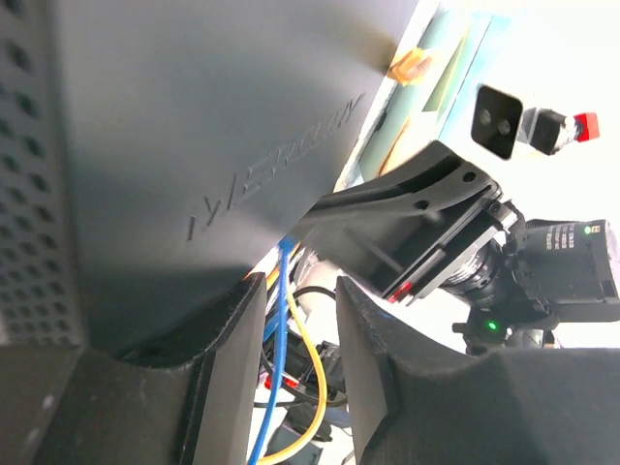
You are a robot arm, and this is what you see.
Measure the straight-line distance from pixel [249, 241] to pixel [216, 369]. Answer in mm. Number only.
63

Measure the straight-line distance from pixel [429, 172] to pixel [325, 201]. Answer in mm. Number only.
74

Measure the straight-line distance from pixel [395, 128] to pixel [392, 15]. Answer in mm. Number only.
265

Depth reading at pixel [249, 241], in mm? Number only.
125

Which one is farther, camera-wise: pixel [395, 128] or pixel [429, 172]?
pixel [395, 128]

